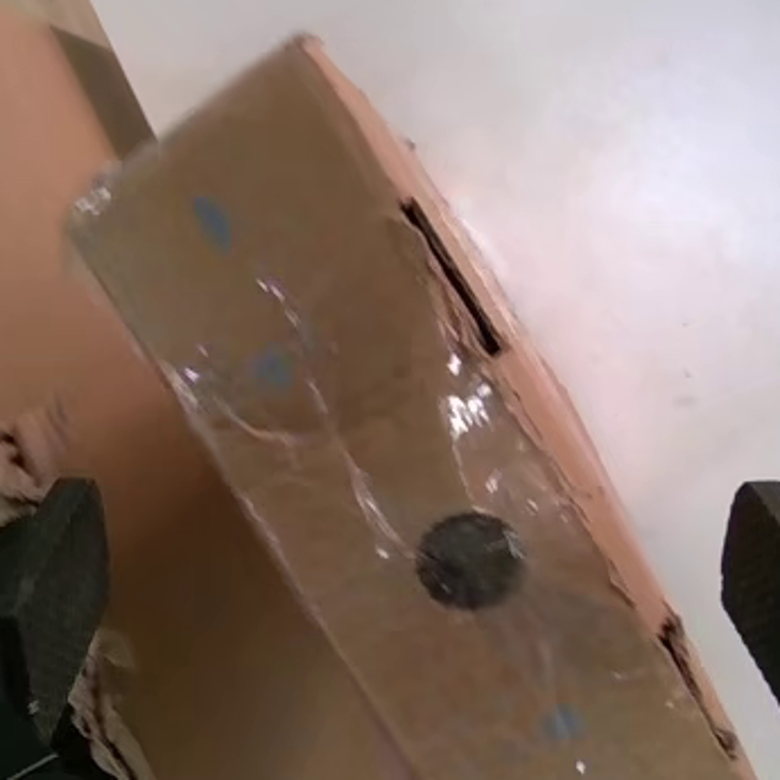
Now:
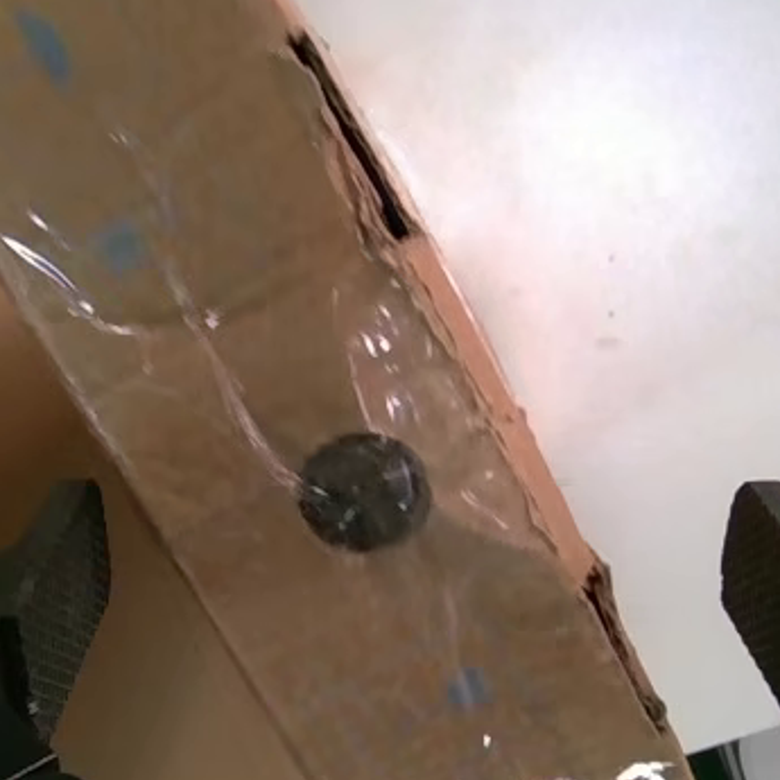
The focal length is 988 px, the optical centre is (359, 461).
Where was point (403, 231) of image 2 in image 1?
[496, 348]
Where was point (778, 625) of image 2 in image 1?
on the gripper
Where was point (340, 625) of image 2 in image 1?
[453, 671]
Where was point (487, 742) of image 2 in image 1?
[581, 770]
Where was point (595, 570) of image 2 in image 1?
[668, 620]
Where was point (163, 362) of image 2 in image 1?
[306, 460]
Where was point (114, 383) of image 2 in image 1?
[265, 478]
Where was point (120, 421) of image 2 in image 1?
[271, 508]
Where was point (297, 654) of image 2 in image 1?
[418, 696]
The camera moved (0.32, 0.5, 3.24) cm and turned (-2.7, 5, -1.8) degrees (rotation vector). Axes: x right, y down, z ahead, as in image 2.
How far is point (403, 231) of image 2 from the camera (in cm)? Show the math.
Match in image 1: (496, 348)
Lens distortion: small
Without the rotation = (496, 348) rotated by (2.7, -5, 1.8) degrees = (414, 305)
Shift in y = 305 - 231 = 74 px
Pixels from centre = 305 - 461 = -156 px
Depth = (focal length × move down - pixels from centre × move ahead) / shift = (988 × 0.5 - (-156) × 3.24) / 74 = (494 - (-505.44)) / 74 = 999.44 / 74 = 13.5 cm
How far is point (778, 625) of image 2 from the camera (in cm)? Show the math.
Match in image 1: it moves with the camera, so can't triangulate
Estimated depth ≈ 14.3 cm
